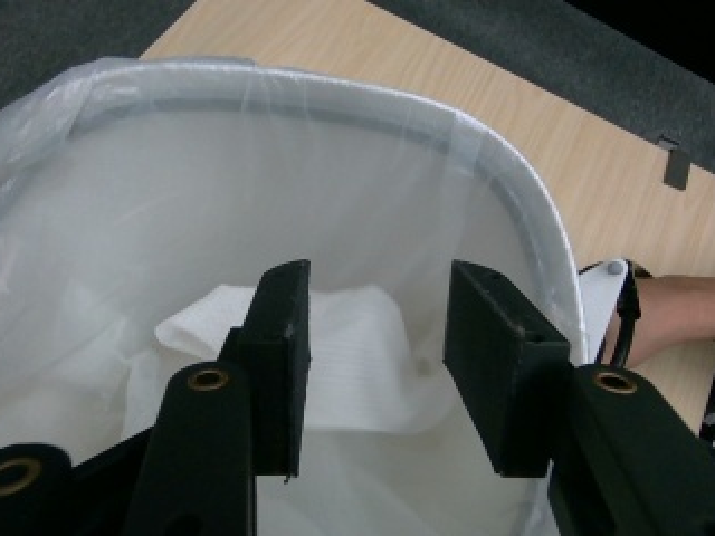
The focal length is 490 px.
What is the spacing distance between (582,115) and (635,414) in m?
0.502

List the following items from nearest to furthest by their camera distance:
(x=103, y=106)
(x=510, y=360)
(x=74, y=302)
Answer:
(x=510, y=360)
(x=103, y=106)
(x=74, y=302)

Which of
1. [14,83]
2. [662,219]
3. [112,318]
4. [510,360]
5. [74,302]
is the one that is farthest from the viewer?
[14,83]

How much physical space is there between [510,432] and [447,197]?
0.449 feet

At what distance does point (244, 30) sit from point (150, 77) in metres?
0.356

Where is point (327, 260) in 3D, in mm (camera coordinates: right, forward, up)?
(-16, 253, 4)

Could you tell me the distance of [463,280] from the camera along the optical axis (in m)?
0.098

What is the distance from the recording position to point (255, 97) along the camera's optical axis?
18.3cm

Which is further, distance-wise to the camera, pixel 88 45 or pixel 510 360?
pixel 88 45

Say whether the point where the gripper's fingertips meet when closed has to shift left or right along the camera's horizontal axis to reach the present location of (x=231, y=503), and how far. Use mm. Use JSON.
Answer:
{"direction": "left", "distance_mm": 17}

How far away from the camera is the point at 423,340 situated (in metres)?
0.269

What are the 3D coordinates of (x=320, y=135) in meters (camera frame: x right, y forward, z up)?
(-0.015, 0.195, 0.054)

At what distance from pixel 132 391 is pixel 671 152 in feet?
1.715

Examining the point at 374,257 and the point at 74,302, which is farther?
the point at 374,257

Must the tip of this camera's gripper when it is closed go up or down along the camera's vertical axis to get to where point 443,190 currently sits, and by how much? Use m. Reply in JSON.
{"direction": "up", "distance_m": 0.039}

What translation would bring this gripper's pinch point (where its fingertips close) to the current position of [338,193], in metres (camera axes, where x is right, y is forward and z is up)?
(-0.014, 0.104, 0.041)

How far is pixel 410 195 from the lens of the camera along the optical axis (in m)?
0.211

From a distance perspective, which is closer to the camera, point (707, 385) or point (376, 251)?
point (376, 251)

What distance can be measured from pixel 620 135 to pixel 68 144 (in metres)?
0.495

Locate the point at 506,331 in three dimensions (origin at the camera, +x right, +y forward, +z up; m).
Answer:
(0.024, 0.079, -0.010)

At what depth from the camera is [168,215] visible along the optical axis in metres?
0.221

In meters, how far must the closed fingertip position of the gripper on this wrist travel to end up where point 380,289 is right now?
0.149

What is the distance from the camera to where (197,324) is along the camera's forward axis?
0.246m

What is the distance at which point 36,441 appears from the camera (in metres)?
0.185

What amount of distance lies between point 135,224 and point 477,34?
4.529ft

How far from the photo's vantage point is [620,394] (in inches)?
2.64

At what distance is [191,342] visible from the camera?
244mm
